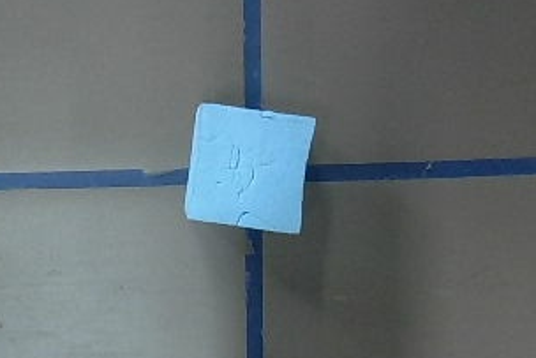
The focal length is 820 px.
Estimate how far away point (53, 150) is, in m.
0.472
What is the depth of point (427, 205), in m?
0.474
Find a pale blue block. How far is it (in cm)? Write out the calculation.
Location: (247, 152)
Opposite edges: (240, 226), (257, 109)
Size in the image = √((257 - 240)² + (226 - 109)²) = 118 px
Actual size ≈ 5.9 cm
Depth = focal length × actual size / size in the image = 820 × 5.9 / 118 = 41.0 cm
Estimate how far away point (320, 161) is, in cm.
47.1
